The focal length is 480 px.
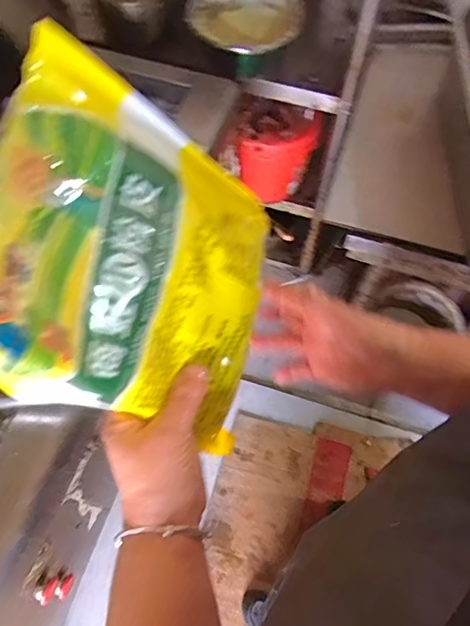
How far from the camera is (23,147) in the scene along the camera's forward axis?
251 millimetres

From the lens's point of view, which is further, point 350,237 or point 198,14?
point 198,14

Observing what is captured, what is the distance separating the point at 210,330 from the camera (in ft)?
1.144

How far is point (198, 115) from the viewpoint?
33.61 inches

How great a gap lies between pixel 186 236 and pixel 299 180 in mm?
1012

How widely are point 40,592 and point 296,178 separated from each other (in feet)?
3.431

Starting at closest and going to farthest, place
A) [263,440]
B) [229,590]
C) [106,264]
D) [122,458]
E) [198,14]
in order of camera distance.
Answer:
[106,264]
[122,458]
[198,14]
[229,590]
[263,440]

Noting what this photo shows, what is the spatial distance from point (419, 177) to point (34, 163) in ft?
2.558

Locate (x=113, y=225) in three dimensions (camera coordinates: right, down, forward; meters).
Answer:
(-0.071, -0.051, 0.284)

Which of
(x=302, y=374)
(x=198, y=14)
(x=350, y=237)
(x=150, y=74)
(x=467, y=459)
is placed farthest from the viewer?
(x=198, y=14)

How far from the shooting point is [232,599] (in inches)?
45.75

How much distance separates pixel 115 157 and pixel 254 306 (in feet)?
0.472

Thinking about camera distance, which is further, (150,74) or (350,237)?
(150,74)

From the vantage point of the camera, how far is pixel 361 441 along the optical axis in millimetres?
1351

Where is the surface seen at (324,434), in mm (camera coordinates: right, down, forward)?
(254, 347, 1352)

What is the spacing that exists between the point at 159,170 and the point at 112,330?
0.108 metres

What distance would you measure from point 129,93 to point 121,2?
880 mm

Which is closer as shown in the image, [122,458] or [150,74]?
[122,458]

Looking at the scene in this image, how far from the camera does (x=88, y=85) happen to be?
28.1cm

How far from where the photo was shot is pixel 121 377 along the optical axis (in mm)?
287

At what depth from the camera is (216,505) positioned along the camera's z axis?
127.3cm

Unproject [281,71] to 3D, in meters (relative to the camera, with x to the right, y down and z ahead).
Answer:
(0.100, -0.519, 1.072)

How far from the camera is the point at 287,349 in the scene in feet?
1.592
